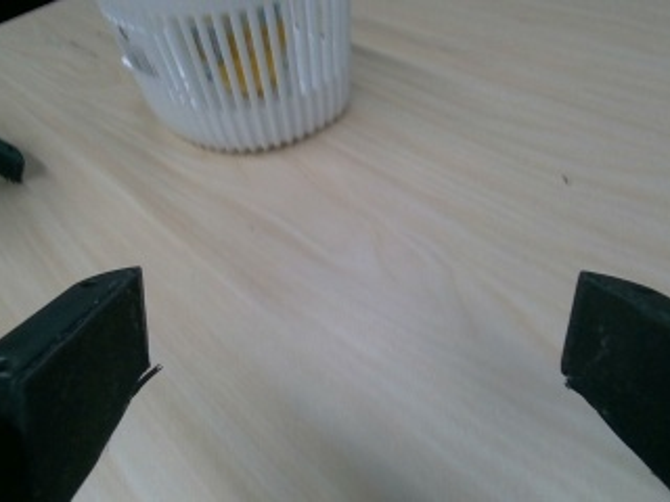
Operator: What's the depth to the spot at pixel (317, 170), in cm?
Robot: 25.7 cm.
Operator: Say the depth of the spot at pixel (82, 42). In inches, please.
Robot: Roughly 15.4 in from the viewpoint.
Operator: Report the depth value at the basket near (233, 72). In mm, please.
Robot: 224 mm or so.
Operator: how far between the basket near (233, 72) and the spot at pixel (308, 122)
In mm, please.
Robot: About 55 mm, straight-line.
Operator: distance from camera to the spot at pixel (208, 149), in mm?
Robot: I'd say 276 mm.
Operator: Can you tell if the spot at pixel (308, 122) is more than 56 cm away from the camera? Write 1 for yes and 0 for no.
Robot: 0
